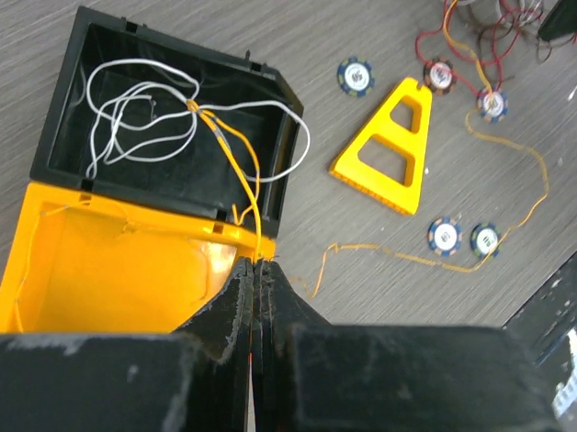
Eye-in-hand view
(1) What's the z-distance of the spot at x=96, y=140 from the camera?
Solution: That's 0.312m.
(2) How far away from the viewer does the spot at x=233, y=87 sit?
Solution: Somewhere near 0.312m.
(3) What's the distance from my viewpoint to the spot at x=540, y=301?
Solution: 0.463m.
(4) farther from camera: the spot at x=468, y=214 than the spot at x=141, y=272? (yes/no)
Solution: yes
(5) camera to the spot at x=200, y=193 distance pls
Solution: Roughly 0.345m.
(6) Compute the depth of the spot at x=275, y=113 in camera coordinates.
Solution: Somewhere near 0.339m.
